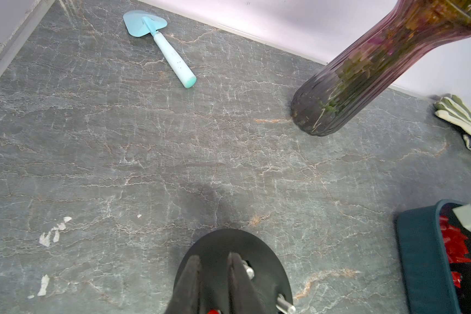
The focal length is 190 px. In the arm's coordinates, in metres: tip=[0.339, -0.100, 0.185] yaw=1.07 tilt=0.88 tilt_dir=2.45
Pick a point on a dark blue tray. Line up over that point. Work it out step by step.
Dark blue tray: pixel (419, 256)
Going straight down, the gripper lands at: (181, 251)
Offset right in the picture ≈ 0.360 m
Offset up in the picture ≈ -0.008 m
Picture right, in the arm's axes = (cos(yaw), sin(yaw)) = (cos(1.07), sin(1.07)) = (0.480, 0.877)
Picture up, in the arm's axes = (-sin(yaw), cos(yaw)) = (-0.877, 0.480)
Move = offset right × picture right + offset up × picture up = 0.360 × (0.480, 0.877) + (-0.008) × (-0.877, 0.480) = (0.180, 0.312) m
Target = tip + move = (0.339, -0.100) + (0.180, 0.312) = (0.519, 0.212) m
Distance to move = √(0.180² + 0.312²) = 0.360 m
Lined up before moving (within 0.02 m)? 0.360 ≥ 0.02, so no
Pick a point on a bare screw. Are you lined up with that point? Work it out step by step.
Bare screw: pixel (288, 309)
Going straight down, the gripper lands at: (181, 251)
Offset right in the picture ≈ 0.071 m
Offset up in the picture ≈ -0.034 m
Picture right, in the arm's axes = (cos(yaw), sin(yaw)) = (cos(1.07), sin(1.07)) = (0.480, 0.877)
Picture up, in the arm's axes = (-sin(yaw), cos(yaw)) = (-0.877, 0.480)
Move = offset right × picture right + offset up × picture up = 0.071 × (0.480, 0.877) + (-0.034) × (-0.877, 0.480) = (0.064, 0.046) m
Target = tip + move = (0.339, -0.100) + (0.064, 0.046) = (0.403, -0.054) m
Distance to move = √(0.064² + 0.046²) = 0.079 m
Lined up (within 0.02 m)? 0.079 ≥ 0.02, so no
